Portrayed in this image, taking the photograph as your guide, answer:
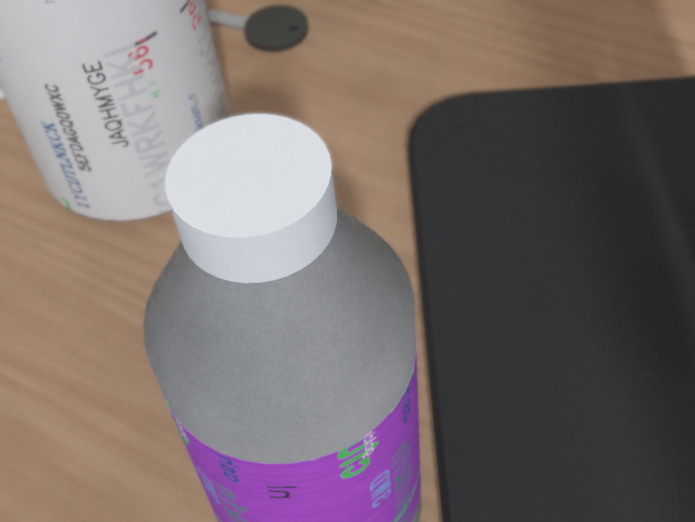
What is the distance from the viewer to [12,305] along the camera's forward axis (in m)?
0.340

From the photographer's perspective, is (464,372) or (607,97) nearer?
(464,372)

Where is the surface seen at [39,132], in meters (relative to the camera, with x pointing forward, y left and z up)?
(0.326, 0.102, 0.042)

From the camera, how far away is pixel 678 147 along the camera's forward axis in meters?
0.349

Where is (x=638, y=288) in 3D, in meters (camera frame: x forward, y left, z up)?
(0.314, -0.092, -0.009)

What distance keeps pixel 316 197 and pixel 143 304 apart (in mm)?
178

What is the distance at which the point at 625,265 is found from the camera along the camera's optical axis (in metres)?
0.319

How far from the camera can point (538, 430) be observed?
0.286 m

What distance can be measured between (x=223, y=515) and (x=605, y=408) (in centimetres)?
11.7

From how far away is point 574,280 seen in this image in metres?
0.317

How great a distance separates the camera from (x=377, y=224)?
1.150 feet

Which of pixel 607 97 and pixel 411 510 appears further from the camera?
pixel 607 97

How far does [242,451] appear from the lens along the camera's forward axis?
7.94 inches

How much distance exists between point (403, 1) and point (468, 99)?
0.254ft

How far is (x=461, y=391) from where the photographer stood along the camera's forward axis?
0.969 feet

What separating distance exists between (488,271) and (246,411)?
0.484 ft

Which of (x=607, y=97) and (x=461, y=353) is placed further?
(x=607, y=97)
